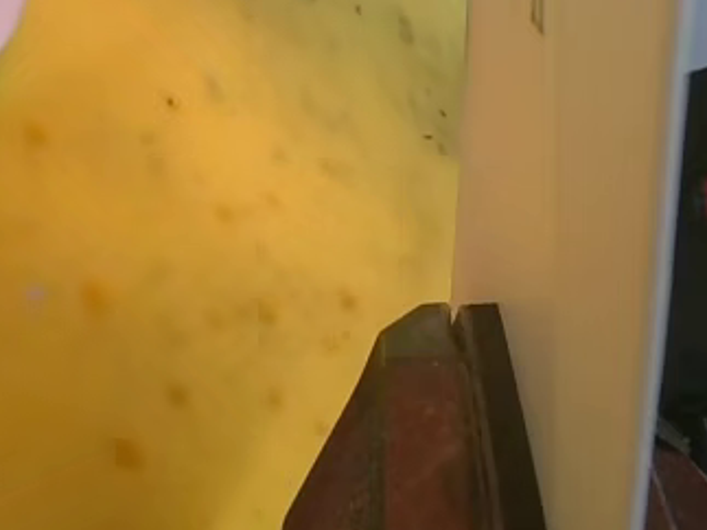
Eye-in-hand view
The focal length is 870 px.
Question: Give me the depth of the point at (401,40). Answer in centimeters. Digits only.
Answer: 31.3

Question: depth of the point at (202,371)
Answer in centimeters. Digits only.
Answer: 16.0

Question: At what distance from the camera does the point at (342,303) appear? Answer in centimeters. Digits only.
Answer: 20.7

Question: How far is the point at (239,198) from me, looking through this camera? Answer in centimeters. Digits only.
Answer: 19.6

